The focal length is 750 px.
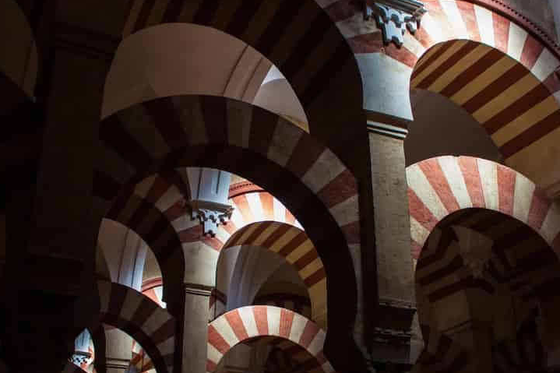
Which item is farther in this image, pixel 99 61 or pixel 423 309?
pixel 423 309

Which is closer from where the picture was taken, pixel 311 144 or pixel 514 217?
pixel 311 144

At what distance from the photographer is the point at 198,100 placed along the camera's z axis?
15.2ft

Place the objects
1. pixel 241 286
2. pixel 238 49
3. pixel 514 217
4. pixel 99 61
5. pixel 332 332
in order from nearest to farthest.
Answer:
pixel 99 61 < pixel 332 332 < pixel 514 217 < pixel 238 49 < pixel 241 286

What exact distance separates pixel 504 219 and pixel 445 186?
70 centimetres

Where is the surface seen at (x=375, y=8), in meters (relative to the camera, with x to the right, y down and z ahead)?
(0.69, -1.28, 5.40)

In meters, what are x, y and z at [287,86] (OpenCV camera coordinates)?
(0.09, -1.13, 8.41)

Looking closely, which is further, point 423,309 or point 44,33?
point 423,309

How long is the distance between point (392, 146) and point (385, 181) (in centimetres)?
28

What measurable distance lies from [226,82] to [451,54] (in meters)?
2.21

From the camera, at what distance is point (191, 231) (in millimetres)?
7587

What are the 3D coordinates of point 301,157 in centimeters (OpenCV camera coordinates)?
(14, -19, 485)

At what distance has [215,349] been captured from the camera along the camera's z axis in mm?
8189

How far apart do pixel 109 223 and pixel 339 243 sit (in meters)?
6.24

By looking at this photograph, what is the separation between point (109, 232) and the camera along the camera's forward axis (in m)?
10.5

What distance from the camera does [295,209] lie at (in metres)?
5.05

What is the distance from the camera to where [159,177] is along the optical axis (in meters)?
7.66

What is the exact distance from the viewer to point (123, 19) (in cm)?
349

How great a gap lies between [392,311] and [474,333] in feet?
12.2

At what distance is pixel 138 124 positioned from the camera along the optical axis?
4.32 metres

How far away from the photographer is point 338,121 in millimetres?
5297

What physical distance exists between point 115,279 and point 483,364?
514cm

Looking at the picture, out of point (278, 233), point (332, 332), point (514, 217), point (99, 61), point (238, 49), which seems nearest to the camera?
point (99, 61)
